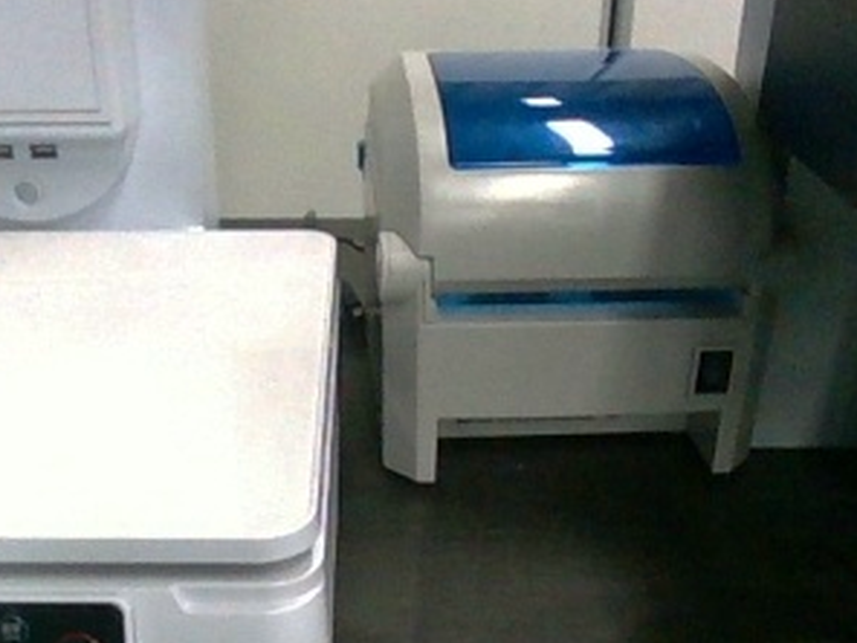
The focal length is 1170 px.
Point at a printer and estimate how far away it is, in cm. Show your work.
Position in the image: (568, 253)
Edge pixels: (375, 269), (768, 257)
Size in the image = sqrt((768 - 375)^2 + (269 - 257)^2) = 393 px
Physical size ≈ 16.9 cm
Distance = focal length * physical size / size in the image = 1170 * 16.9 / 393 = 50.3 cm
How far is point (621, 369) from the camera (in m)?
0.52
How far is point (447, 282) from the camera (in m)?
0.50
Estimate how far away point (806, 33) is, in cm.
46.5
